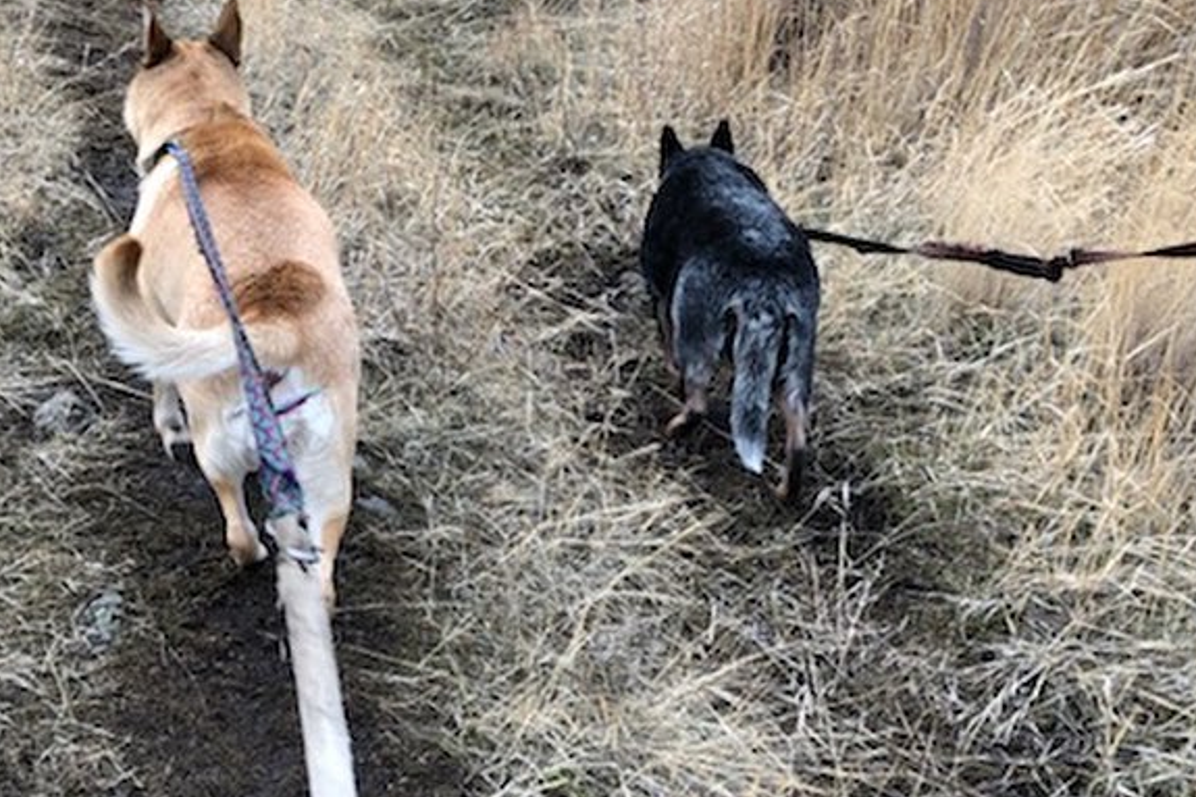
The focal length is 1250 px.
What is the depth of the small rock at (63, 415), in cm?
318.4
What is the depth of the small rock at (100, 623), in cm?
261.3
